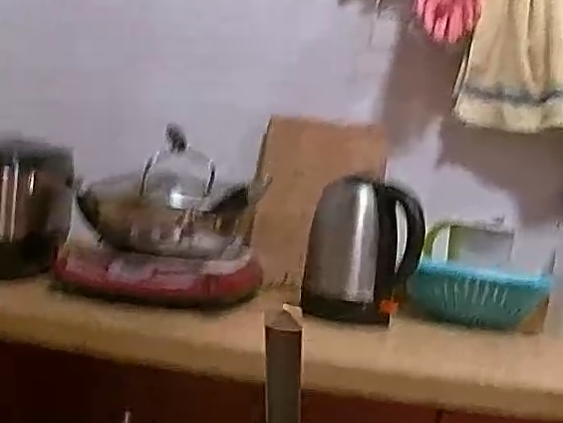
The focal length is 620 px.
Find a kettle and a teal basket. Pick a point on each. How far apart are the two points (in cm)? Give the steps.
Kettle: at (352, 264), depth ~ 93.6 cm
Teal basket: at (451, 291), depth ~ 100.9 cm
Gap across the image ~ 18.3 cm
Depth gap = 100.9 - 93.6 = 7.3 cm
Distance = sqrt(gap across the image**2 + depth gap**2) = sqrt(18.3**2 + 7.3**2) = 19.7 cm
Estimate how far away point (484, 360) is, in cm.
81.4
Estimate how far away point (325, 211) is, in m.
0.959
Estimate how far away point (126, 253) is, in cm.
96.7
